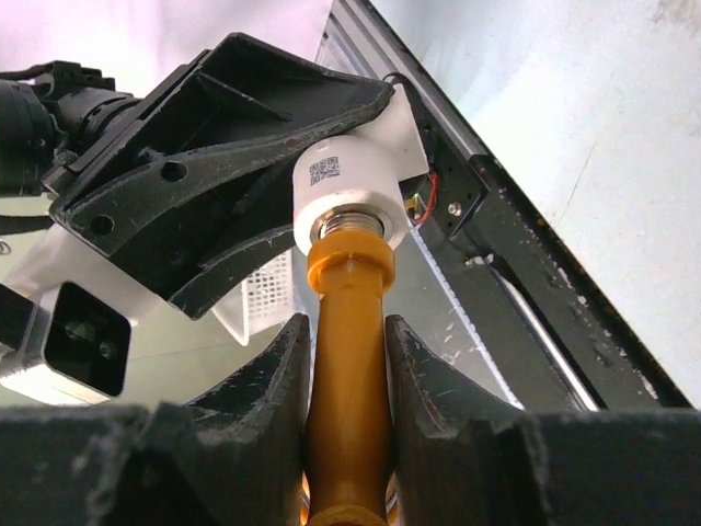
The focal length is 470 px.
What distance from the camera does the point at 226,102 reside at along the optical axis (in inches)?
7.27

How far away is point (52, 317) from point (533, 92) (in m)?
0.385

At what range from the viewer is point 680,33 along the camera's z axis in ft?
0.976

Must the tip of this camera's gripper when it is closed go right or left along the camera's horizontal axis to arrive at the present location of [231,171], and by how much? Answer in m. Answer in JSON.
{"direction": "left", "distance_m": 0.042}

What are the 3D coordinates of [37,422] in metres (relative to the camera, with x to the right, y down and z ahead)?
(-0.023, 0.012, 0.034)

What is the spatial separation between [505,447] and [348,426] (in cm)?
6.7

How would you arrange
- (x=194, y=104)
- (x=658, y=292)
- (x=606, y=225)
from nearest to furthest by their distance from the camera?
(x=194, y=104)
(x=658, y=292)
(x=606, y=225)

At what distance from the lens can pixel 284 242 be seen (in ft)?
0.678

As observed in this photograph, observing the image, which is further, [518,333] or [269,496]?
[518,333]

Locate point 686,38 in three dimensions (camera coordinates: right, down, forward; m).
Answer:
(0.213, -0.142, 0.296)

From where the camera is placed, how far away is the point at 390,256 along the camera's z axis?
0.464ft

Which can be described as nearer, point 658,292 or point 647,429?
point 647,429

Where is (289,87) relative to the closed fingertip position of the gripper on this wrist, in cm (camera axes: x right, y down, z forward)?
(-2.2, -8.5, 2.9)

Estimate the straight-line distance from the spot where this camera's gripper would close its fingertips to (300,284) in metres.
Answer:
0.710

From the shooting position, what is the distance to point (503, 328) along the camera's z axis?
441 mm

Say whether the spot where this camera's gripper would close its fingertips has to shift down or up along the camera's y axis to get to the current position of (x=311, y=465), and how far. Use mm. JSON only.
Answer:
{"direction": "down", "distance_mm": 24}

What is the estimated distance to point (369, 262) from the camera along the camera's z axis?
13.8cm

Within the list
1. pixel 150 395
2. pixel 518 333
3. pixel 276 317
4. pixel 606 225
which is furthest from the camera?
pixel 150 395

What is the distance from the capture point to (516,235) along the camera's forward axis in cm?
42.3

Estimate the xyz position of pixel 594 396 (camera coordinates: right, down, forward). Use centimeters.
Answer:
(19.2, 10.5, 36.7)

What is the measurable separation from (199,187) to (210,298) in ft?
0.194

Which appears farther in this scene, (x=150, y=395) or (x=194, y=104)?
(x=150, y=395)

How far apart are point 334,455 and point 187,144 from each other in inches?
5.46

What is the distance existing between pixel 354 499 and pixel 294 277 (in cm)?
79.2

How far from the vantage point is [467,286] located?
479 mm

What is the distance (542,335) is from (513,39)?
26.0 cm

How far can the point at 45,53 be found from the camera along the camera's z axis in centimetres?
58.7
